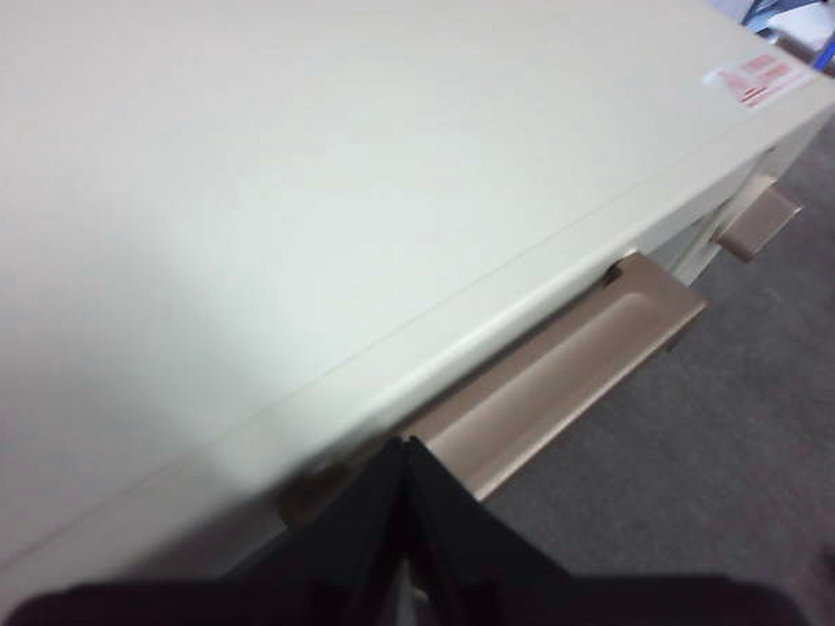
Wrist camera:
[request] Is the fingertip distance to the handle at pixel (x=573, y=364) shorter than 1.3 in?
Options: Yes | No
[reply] No
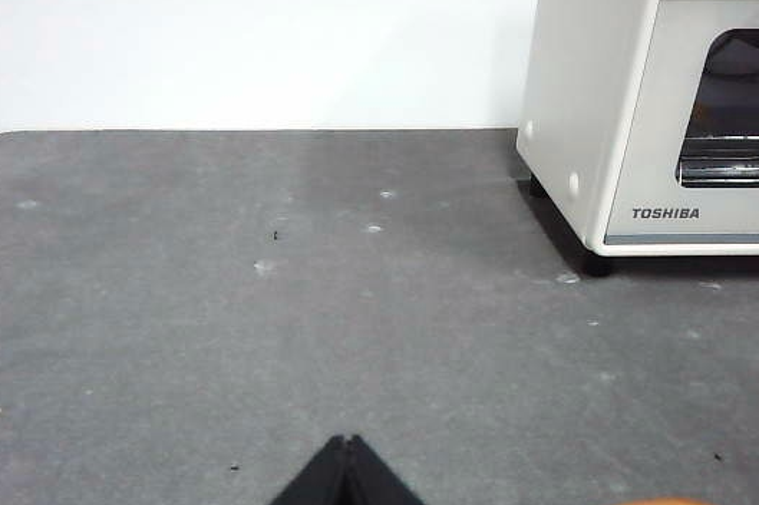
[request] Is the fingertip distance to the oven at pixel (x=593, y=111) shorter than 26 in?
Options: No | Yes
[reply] Yes
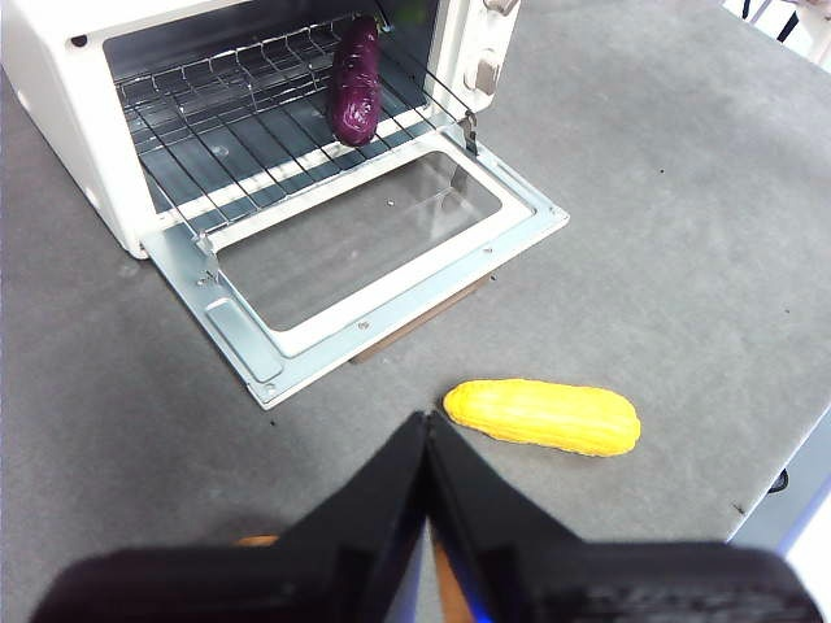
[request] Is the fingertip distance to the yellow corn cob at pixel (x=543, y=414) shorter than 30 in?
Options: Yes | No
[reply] Yes
